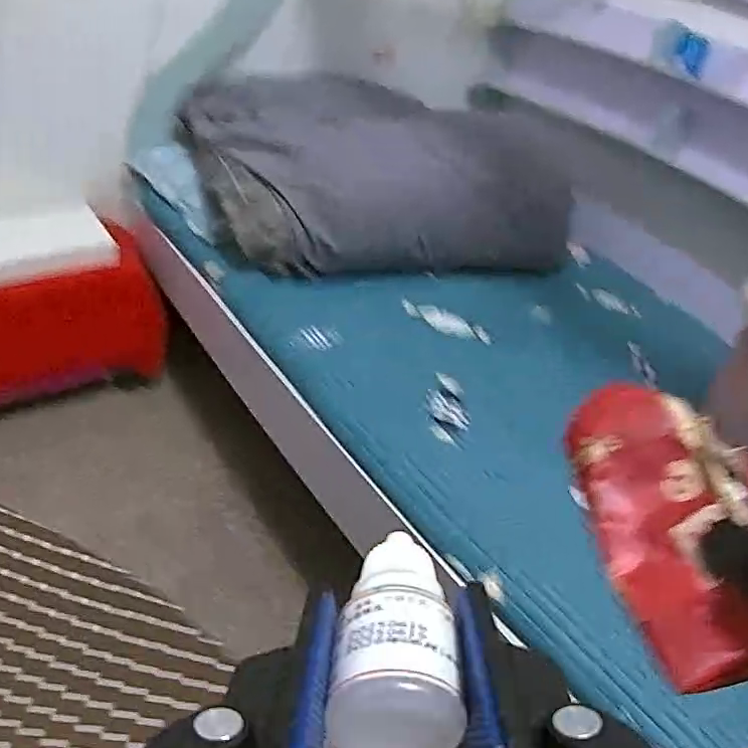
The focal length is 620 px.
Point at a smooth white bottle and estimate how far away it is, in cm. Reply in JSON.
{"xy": [395, 663], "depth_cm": 9.5}
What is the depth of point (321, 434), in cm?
89.9
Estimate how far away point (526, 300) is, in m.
1.35
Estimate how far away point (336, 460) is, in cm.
87.8
